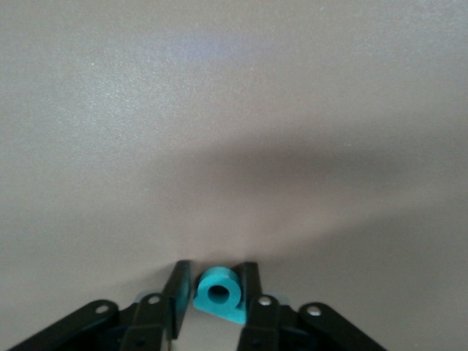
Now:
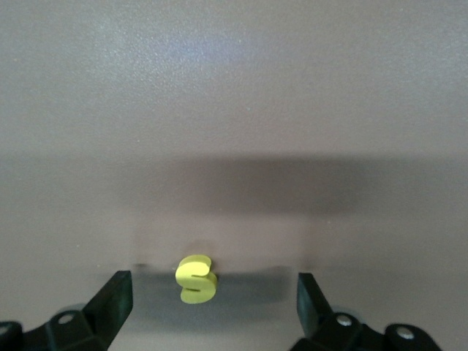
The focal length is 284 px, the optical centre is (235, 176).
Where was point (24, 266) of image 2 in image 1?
out of view
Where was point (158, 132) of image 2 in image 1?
[76, 230]
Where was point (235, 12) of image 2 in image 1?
[108, 112]
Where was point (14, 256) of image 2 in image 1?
out of view
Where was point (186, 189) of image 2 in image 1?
[115, 272]
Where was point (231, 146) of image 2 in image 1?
[142, 226]
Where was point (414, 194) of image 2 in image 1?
[324, 224]
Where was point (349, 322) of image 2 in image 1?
on the gripper
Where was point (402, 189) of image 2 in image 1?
[311, 223]
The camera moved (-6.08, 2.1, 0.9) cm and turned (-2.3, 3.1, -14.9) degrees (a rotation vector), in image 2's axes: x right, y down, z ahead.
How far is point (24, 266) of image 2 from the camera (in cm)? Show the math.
Same point in image 1: out of view, so can't triangulate
Depth by eye ≈ 15.6 cm
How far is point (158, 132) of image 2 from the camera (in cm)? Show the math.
Same point in image 1: (76, 230)
Lens distortion: small
Without the rotation = (76, 230) rotated by (2.3, -3.1, 14.9) degrees = (49, 174)
Parallax in x = 49 − 158 = -109 px
Pixels from centre = 49 − 235 = -186 px
Depth = (focal length × move right − pixels from centre × move ahead) ÷ parallax = (284 × (-6.08) − (-186) × 0.9) ÷ (-109) = (-1726.72 − (-167.4)) ÷ (-109) = -1559.32 ÷ (-109) = 14.3 cm
